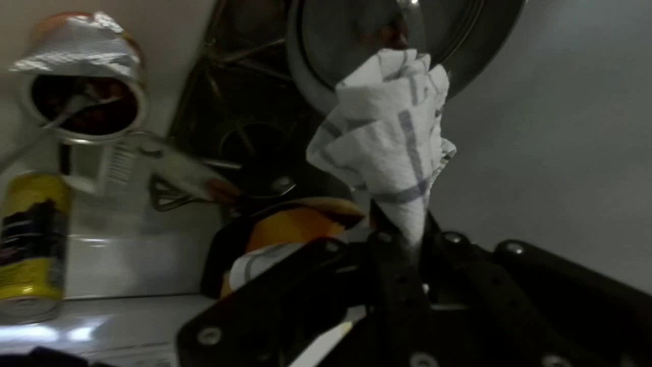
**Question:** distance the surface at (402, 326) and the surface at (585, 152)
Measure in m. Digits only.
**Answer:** 0.523

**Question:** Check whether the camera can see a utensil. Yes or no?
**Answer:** Yes.

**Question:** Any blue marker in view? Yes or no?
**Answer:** No.

